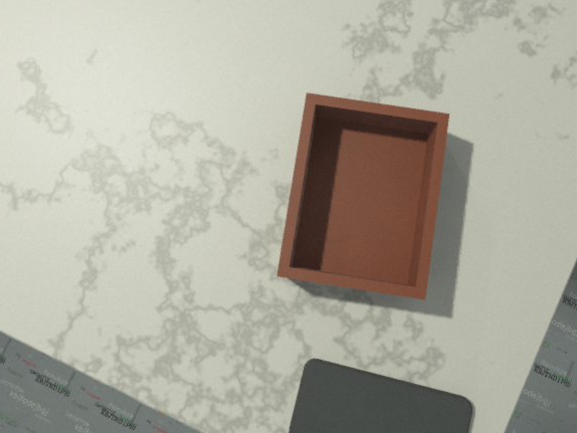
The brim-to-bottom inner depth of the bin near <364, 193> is 4.1 centimeters.
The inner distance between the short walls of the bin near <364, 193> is 13.3 centimeters.
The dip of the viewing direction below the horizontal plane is 85°.
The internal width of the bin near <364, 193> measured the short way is 10.0 centimeters.
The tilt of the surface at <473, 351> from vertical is 90°.
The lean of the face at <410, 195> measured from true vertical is 90°.
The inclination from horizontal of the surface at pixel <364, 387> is 0°.
